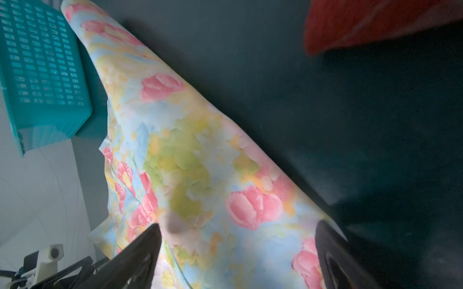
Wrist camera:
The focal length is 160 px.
How far left/right must the TCP travel to sit in line with the floral cloth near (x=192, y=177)? Tell me briefly.
=> Just about 28mm to the left.
The teal plastic basket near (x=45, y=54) — left of the gripper or not?
=> Yes
What depth does the camera see the floral cloth at? Tell me briefly.
=> 106mm or so.
What is the vertical displacement of the teal plastic basket from the gripper axis in the gripper's frame? Tell me briefly.
=> Jog 85mm up.
The teal plastic basket — how far ahead of the fingertips along the approach axis? Tell me briefly.
=> Close to 268mm.
